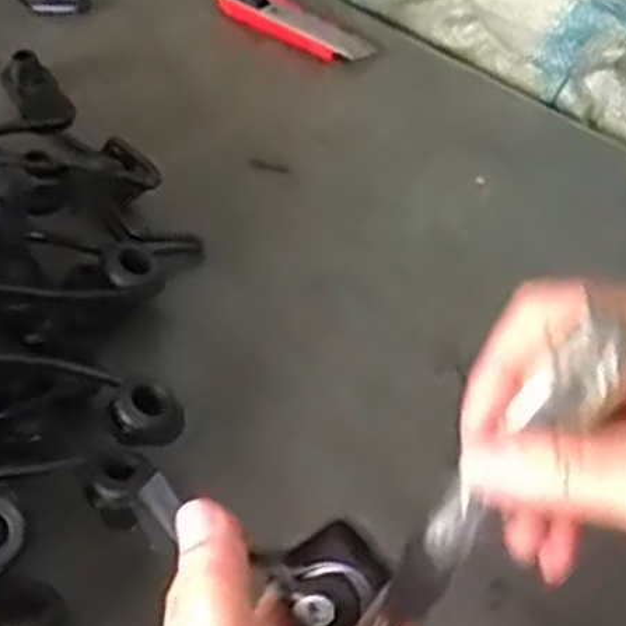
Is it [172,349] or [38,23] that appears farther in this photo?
[38,23]

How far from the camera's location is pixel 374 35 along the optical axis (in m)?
0.781

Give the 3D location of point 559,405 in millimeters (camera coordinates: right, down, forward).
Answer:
(76, 29, 308)

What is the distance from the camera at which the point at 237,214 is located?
0.663m

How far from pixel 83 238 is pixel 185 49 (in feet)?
0.774

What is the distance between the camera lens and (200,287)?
0.621 metres

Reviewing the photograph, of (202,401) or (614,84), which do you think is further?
(614,84)

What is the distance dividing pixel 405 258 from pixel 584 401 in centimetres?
32.6

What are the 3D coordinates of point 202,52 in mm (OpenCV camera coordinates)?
(-84, -196, 758)

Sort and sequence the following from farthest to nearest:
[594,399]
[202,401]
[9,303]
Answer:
[202,401] → [9,303] → [594,399]

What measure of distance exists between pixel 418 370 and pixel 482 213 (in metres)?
0.146

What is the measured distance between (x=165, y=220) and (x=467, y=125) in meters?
0.220

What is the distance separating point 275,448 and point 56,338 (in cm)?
13.5

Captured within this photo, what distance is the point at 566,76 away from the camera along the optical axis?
74.4 cm

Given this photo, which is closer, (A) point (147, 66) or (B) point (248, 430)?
(B) point (248, 430)

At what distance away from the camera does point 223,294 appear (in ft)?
2.035

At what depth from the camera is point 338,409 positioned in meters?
0.553

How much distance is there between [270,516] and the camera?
497 mm

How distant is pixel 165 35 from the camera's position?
0.779 m

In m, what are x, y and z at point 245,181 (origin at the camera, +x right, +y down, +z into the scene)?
(-0.046, -0.090, 0.684)

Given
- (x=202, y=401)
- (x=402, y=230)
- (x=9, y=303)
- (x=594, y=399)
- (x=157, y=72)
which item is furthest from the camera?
(x=157, y=72)

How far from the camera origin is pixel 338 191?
2.201ft

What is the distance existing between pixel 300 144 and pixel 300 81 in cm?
7.0
